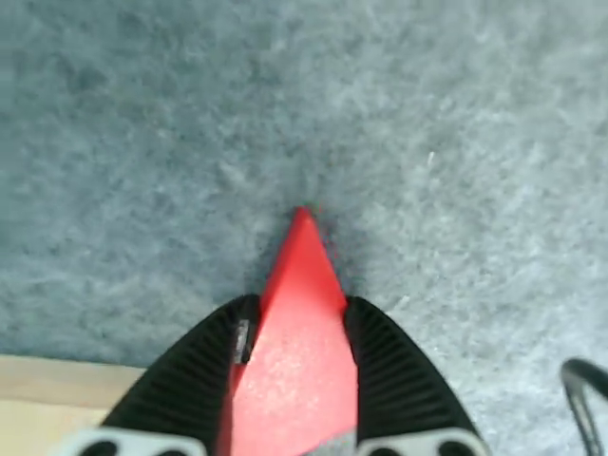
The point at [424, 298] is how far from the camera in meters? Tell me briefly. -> Along the camera's viewing axis, the point at [424, 298] is 0.121 meters out.
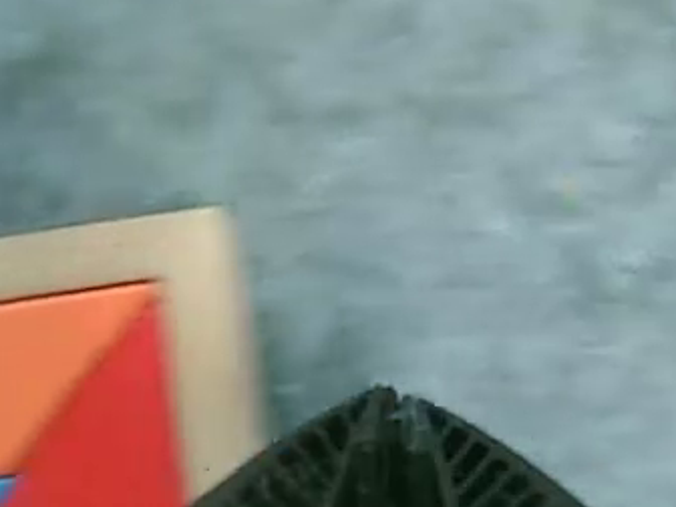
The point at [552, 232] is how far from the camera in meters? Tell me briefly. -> Along the camera's viewing axis, the point at [552, 232] is 0.136 meters out.
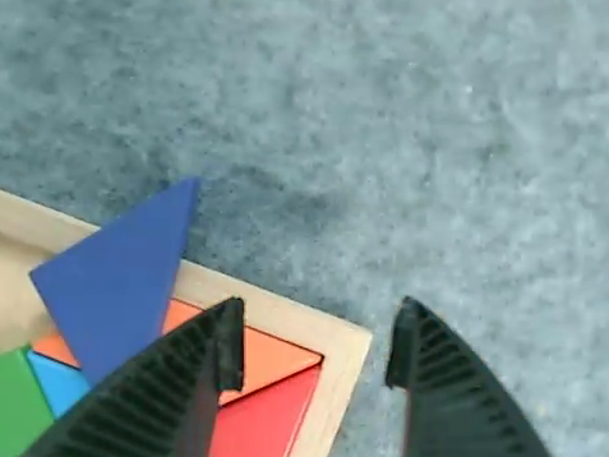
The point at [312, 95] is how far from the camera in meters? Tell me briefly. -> Along the camera's viewing axis, the point at [312, 95] is 0.159 meters out.
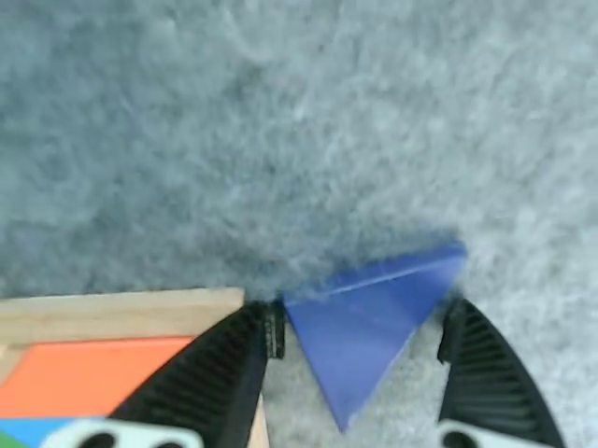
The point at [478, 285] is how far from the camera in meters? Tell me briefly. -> Along the camera's viewing axis, the point at [478, 285] is 0.112 meters out.
